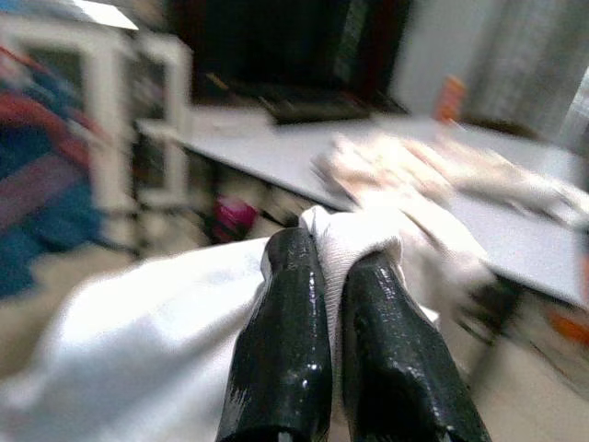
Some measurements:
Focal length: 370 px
<question>Would you say the spot at pixel 387,287 sits under 0.11 m away from the camera?
A: Yes B: No</question>
<answer>A</answer>
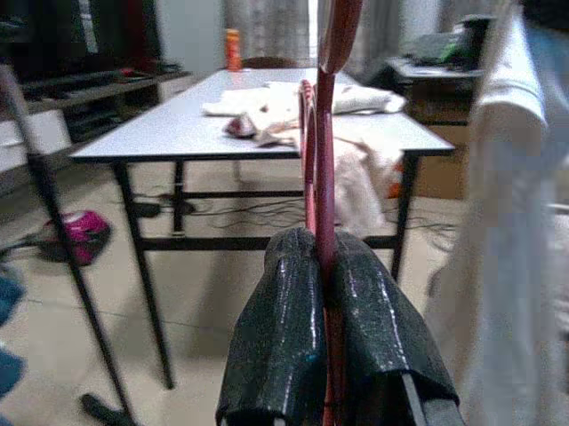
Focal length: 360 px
<question>Would you say the spot at pixel 79,403 sits under 0.4 m away from the camera?
A: Yes B: No</question>
<answer>B</answer>
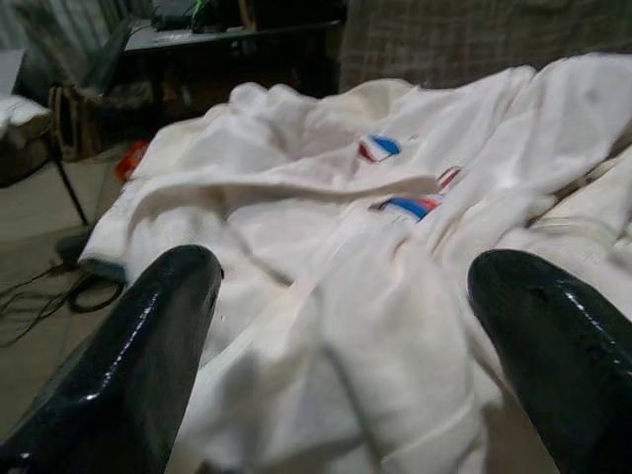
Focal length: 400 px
<question>Would you say the spot at pixel 576,122 sits under 0.09 m away from the camera?
A: No B: Yes</question>
<answer>A</answer>
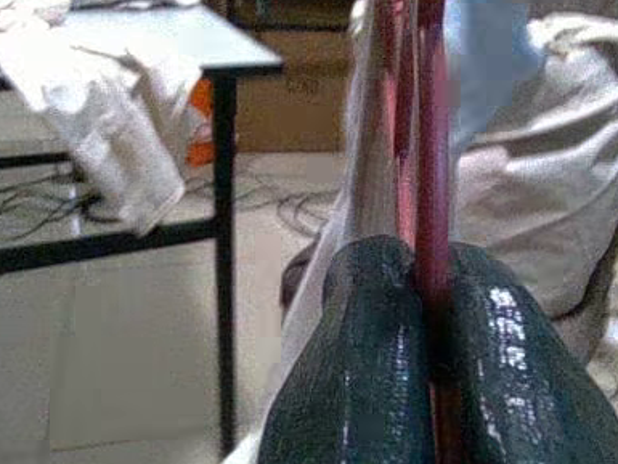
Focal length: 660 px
<question>Would you say the spot at pixel 439,143 sits under 0.04 m away from the camera?
A: No B: Yes</question>
<answer>A</answer>
